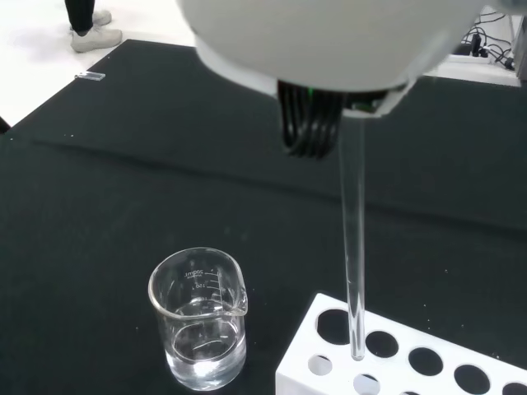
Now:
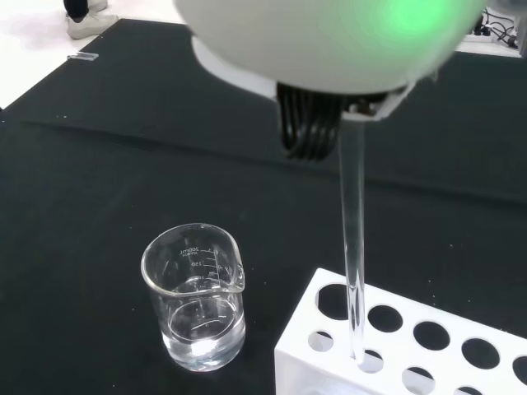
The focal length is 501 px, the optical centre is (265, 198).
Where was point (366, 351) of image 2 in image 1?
[363, 375]
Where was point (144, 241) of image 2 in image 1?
[148, 260]
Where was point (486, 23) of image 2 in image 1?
[484, 45]
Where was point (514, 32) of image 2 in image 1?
[511, 54]
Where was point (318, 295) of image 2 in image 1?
[317, 319]
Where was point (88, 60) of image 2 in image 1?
[95, 80]
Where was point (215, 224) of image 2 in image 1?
[219, 248]
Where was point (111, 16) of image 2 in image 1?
[115, 30]
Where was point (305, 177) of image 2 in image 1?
[306, 200]
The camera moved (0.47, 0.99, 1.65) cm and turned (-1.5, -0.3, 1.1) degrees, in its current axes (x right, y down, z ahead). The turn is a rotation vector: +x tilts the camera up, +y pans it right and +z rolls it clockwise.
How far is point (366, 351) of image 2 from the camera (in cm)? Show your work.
Same point in image 1: (363, 375)
Lens distortion: small
Corrected for the turn = (363, 375) rotated by (1.5, 0.3, -1.1) degrees = (368, 359)
Shift in y = 359 − 351 = 8 px, too small to triangulate
Estimated depth ≈ 30.5 cm
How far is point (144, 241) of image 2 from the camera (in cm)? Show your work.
Same point in image 1: (148, 260)
Lens distortion: small
Corrected for the turn = (148, 260) rotated by (1.5, 0.3, -1.1) degrees = (152, 249)
Shift in x = 152 − 144 = 8 px, too small to triangulate
Estimated depth ≈ 49.7 cm
